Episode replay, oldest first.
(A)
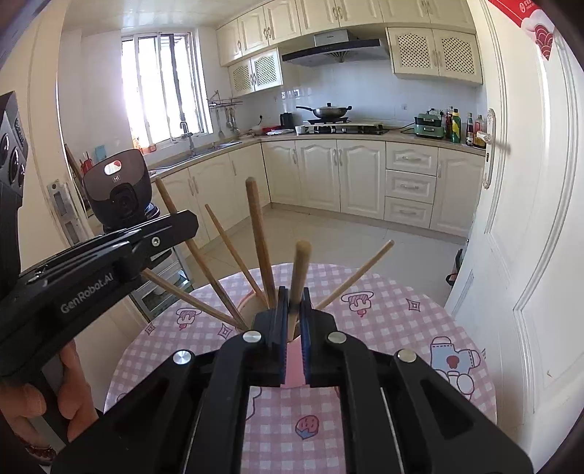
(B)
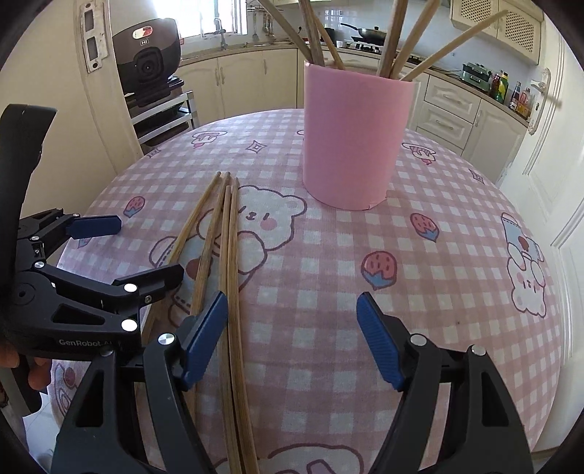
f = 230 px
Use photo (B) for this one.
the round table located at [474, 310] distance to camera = 0.11 m.
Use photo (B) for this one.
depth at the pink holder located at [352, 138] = 0.13 m.
